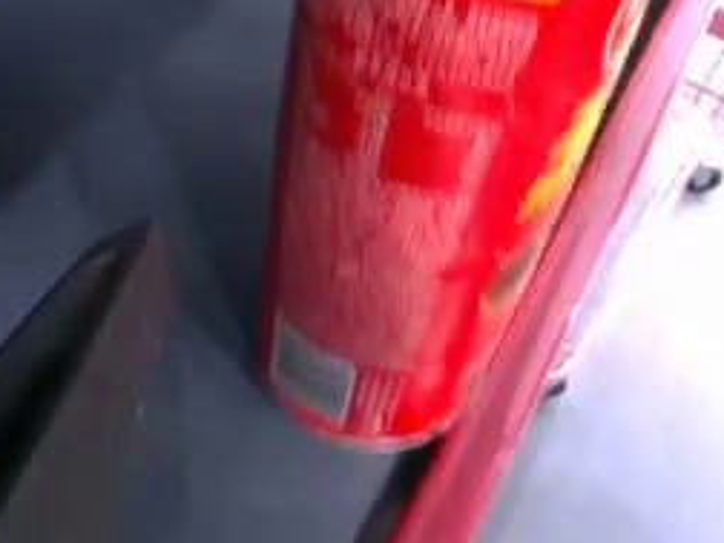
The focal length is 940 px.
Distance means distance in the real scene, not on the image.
The estimated distance from the spot at <56, 107> to the spot at <682, 515> is 1.1 m.
Between the spot at <547, 58> and the spot at <35, 165>, the distance is 0.2 m.
The range from the camera to the spot at <56, 107> is 0.3 m.
